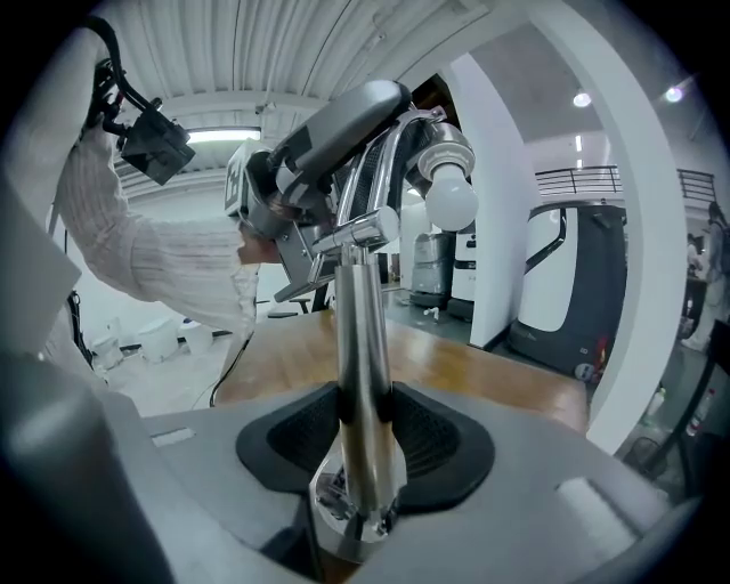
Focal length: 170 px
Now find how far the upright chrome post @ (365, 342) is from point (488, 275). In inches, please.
44.6 in
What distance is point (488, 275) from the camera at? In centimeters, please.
92.4 cm
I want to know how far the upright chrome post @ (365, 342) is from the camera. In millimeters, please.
92 mm
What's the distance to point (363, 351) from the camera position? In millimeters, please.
92 mm
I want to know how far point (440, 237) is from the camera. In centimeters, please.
212.1 cm
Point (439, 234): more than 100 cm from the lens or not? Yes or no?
yes
